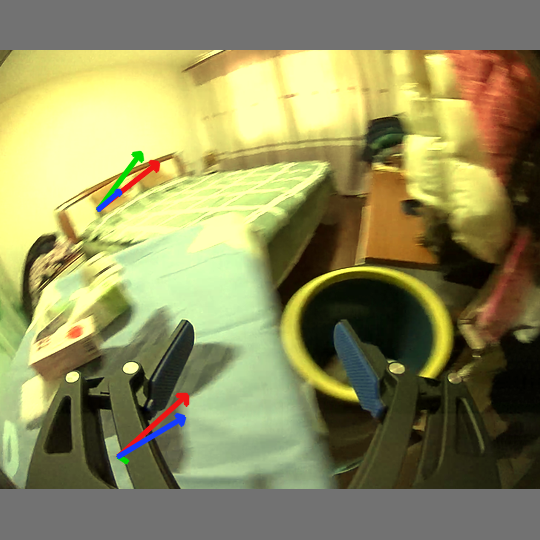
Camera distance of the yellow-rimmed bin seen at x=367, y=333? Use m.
Depth: 0.39 m.

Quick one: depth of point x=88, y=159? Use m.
1.65 m.

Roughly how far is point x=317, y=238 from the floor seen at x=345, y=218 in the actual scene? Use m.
Approximately 0.52 m.

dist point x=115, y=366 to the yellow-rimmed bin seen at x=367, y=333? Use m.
My estimate is 0.42 m.

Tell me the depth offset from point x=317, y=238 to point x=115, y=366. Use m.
That's about -1.92 m.

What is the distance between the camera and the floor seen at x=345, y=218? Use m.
It's about 2.36 m away.

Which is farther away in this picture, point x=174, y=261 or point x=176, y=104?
Point x=176, y=104 is further.

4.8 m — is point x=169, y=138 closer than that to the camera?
yes

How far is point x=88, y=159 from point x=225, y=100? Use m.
Looks like 2.16 m.

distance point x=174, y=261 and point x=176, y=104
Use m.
Straight line: 3.58 m.

